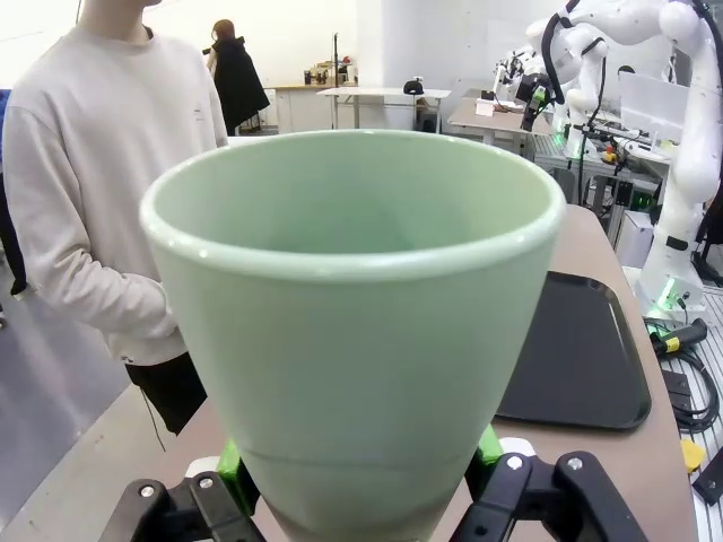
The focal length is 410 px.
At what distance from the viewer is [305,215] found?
4.40 inches

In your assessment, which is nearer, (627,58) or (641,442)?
(641,442)

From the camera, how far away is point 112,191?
0.507m

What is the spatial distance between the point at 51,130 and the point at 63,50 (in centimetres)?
13.0

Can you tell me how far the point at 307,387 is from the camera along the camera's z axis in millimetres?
60

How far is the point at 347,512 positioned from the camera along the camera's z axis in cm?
8.4

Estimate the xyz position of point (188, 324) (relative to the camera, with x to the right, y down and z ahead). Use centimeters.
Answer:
(-2.9, 0.8, 6.4)

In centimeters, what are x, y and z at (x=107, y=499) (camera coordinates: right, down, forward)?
(-87.7, 78.1, 107.8)

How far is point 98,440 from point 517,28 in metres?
5.771

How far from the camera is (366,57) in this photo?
358.2 centimetres

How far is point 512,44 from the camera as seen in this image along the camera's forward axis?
4482 millimetres

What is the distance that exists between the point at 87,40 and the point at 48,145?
0.170m

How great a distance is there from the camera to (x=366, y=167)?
10.9 centimetres

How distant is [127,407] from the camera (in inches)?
56.81

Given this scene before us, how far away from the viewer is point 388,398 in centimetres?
6.1

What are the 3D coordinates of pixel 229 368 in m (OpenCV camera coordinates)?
(-0.021, 0.015, 0.063)

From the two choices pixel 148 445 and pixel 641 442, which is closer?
pixel 641 442

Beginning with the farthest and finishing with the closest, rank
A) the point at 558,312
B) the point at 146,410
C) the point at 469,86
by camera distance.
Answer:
the point at 469,86 > the point at 146,410 > the point at 558,312

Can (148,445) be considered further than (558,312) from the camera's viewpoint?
Yes

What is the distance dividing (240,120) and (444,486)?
4093 millimetres

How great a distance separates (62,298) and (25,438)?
1417 mm

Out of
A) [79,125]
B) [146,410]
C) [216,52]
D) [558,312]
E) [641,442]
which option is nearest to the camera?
[641,442]

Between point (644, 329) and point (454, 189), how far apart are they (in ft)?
2.081
